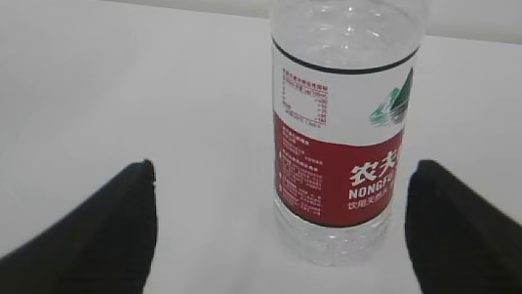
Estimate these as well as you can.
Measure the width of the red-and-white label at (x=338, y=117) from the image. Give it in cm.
about 5.5 cm
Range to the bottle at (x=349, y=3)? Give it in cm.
about 16.9 cm
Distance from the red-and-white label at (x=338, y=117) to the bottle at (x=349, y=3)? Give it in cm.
about 4.6 cm
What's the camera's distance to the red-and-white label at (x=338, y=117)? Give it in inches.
about 7.4 in
